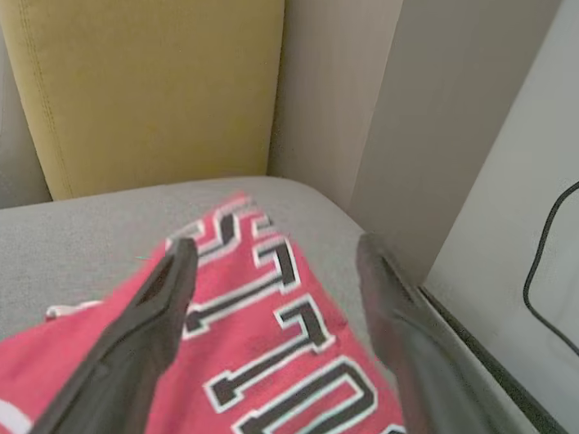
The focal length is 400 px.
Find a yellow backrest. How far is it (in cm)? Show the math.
Position in the image: (139, 38)
Opposite edges: (6, 45), (281, 45)
Apparent size = 281 − 6 = 275 px
Real size ≈ 30.0 cm
Depth = focal length × real size ÷ apparent size = 400 × 30.0 ÷ 275 = 43.6 cm
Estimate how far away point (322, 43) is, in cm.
46.5
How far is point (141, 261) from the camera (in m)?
0.32
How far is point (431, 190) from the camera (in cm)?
57.0
